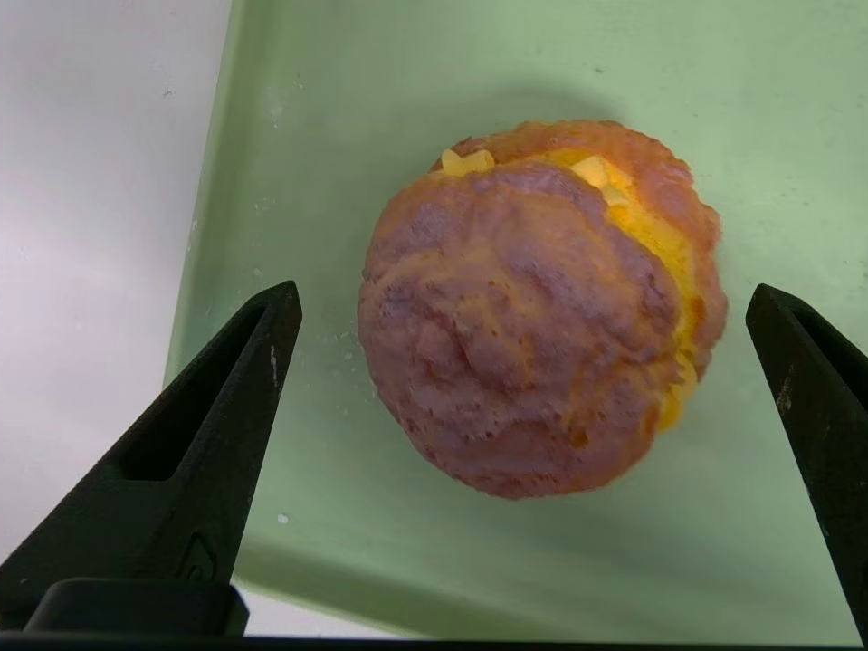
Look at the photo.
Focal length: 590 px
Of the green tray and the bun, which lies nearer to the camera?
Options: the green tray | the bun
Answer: the bun
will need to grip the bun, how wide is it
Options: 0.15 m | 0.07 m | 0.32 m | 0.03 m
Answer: 0.07 m
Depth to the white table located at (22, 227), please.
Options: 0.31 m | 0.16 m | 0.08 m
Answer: 0.16 m
